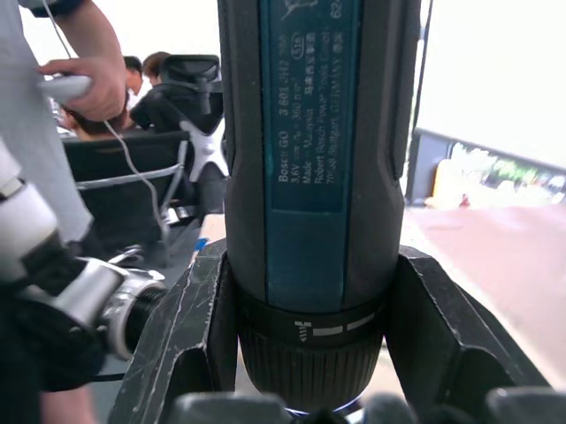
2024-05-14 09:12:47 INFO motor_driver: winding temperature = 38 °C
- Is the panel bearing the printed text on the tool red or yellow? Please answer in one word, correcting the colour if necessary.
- Blue.
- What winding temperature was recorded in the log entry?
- The recorded winding temperature was 38 °C.
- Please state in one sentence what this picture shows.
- The picture shows a dark Bosch power tool held upright between the black jaws of a gripper, with an indoor workspace in the background.
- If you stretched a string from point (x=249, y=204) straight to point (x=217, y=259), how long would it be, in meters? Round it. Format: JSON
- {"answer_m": 0.02}
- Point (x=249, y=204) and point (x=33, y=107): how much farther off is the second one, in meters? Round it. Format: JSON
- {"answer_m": 0.44}
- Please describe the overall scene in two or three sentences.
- A dark tool with printed text on its body is held between black gripper jaws in the foreground. Behind it, on the left, a person holds a light-coloured object with a cable attached, near office chairs and other people. Part of a robotic-looking device in white and black is also visible at the left, and a pale surface extends to the right.
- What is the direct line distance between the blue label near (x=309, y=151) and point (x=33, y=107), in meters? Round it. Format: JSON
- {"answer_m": 0.60}
